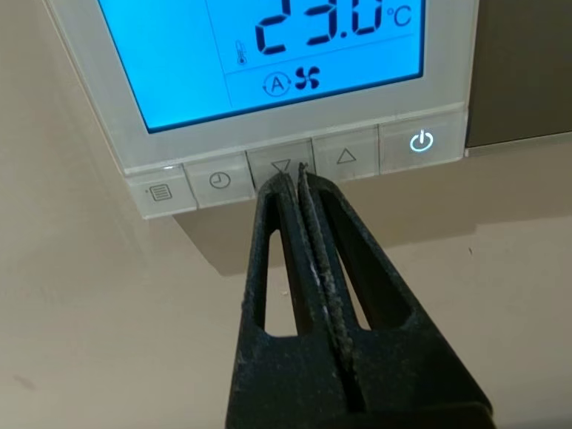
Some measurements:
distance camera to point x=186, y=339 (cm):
21.7
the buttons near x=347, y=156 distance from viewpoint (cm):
12.1
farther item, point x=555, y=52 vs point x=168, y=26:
point x=555, y=52
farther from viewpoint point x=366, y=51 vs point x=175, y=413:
point x=175, y=413
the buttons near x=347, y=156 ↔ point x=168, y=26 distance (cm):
5.3
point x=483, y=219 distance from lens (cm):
17.6
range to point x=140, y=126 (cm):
11.0
